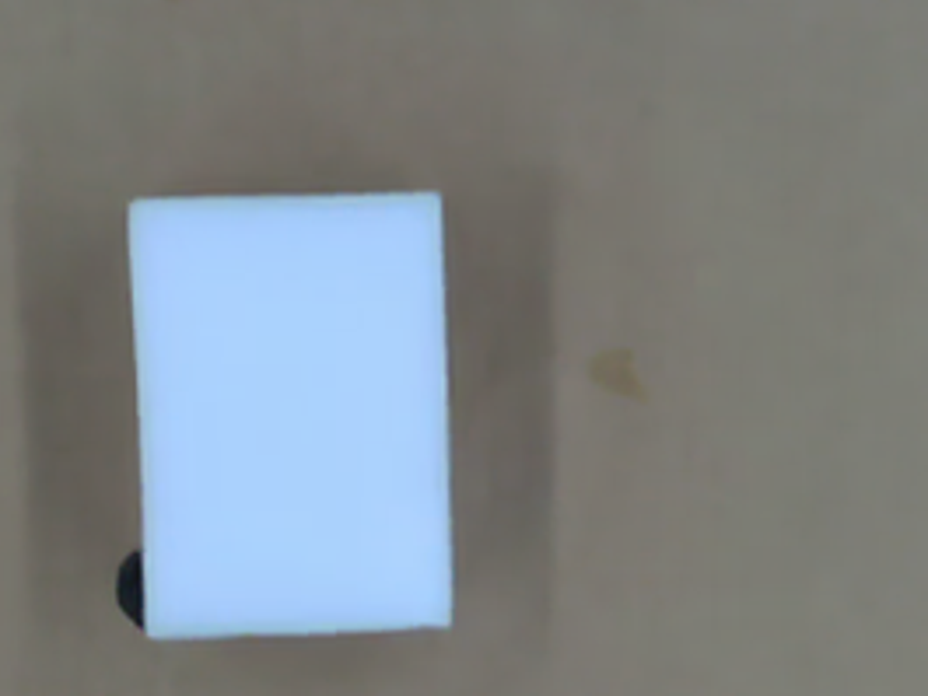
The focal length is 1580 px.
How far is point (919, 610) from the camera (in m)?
0.398
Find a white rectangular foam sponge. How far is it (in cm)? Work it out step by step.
Location: (285, 414)
Edges: (284, 196), (299, 633)
Size in the image = √((299 - 284)² + (633 - 196)²) = 437 px
Actual size ≈ 9.8 cm
Depth = focal length · actual size / size in the image = 1580 · 9.8 / 437 = 35.4 cm
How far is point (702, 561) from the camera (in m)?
0.393
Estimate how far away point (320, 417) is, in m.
0.349
